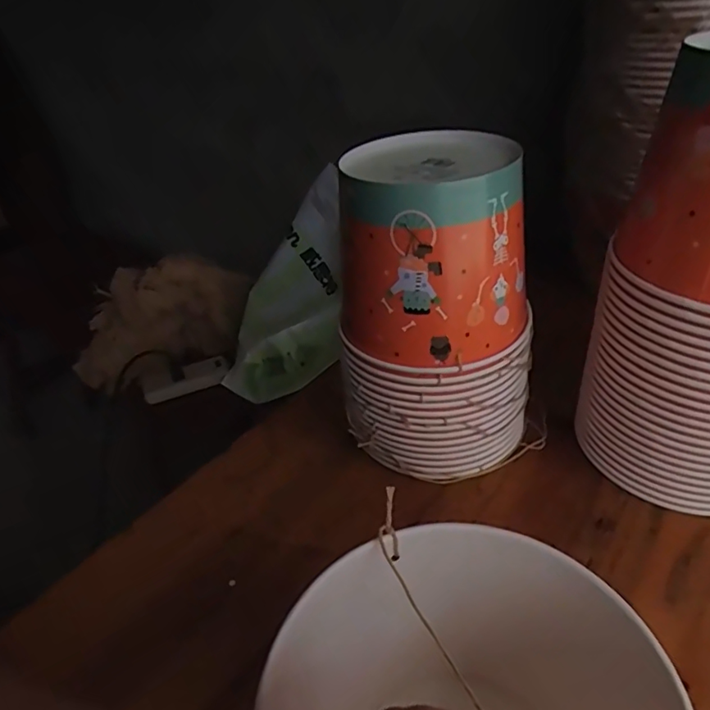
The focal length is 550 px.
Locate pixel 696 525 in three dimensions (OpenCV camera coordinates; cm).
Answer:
(25.6, 12.8, 41.6)

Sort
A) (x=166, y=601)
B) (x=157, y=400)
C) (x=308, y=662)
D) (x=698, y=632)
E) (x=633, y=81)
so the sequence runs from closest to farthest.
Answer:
(x=308, y=662) → (x=698, y=632) → (x=166, y=601) → (x=633, y=81) → (x=157, y=400)

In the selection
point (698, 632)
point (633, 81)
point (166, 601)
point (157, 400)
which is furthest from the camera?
point (157, 400)

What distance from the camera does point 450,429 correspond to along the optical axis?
0.443 meters

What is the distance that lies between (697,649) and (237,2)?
952 mm

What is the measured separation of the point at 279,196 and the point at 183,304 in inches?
24.50

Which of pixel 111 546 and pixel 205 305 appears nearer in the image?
pixel 111 546

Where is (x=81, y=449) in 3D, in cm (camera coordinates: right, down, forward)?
(-86.5, 29.9, 175.5)

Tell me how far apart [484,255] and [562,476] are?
210 mm

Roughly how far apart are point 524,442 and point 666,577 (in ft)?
0.487

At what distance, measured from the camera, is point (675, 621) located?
1.192 feet

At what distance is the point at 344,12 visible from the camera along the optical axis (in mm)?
945

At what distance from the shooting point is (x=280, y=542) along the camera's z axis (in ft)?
1.468

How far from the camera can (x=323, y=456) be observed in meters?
0.509

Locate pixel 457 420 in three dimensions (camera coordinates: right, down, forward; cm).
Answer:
(8.1, 5.2, 43.9)

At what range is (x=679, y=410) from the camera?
0.398m

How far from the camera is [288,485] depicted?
492 millimetres

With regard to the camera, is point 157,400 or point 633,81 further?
point 157,400

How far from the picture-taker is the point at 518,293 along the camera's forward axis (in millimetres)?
408

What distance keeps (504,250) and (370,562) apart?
22.5 centimetres

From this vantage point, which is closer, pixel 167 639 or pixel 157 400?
pixel 167 639

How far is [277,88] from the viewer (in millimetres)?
1145

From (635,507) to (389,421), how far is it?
203 mm
